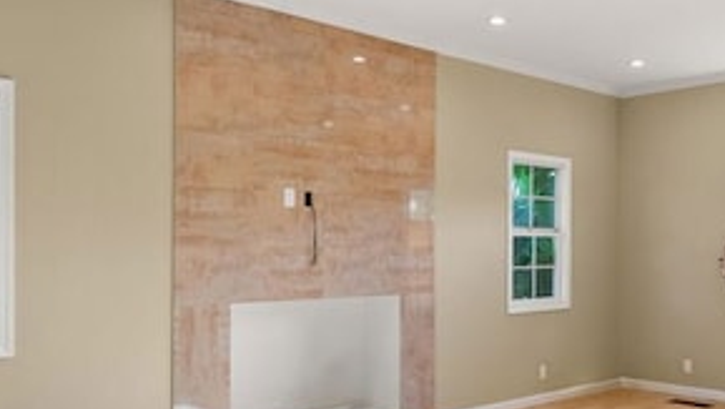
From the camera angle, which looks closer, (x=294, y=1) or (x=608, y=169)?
(x=294, y=1)

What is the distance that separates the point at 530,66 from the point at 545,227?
4.74ft

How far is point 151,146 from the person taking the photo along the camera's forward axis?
188 inches

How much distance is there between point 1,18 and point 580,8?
328 cm

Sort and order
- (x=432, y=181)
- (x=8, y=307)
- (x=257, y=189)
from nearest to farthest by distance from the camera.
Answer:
(x=8, y=307), (x=257, y=189), (x=432, y=181)

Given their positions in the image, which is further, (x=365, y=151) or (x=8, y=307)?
(x=365, y=151)

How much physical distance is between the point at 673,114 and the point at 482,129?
202 centimetres

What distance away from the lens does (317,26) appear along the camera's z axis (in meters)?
5.47

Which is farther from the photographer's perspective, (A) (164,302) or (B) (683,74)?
(B) (683,74)

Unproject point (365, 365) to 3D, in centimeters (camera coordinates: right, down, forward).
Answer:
(4, 125, 616)

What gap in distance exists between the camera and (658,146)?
7.16 m

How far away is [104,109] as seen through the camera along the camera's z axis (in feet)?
15.1

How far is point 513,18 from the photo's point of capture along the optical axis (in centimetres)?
535

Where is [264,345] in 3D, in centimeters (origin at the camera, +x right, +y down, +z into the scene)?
(-67, 102, 584)

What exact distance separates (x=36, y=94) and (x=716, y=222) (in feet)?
17.5

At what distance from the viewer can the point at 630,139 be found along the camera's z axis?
742 centimetres

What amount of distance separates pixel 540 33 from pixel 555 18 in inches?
16.0

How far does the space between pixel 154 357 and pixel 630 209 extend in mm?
4698

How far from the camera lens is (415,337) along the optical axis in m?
5.91

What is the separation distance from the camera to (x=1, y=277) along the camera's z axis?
426cm

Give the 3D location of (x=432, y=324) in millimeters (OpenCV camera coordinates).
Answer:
(561, 930, 6026)

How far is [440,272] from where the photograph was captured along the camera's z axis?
611 centimetres

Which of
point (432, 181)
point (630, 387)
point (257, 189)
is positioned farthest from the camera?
point (630, 387)
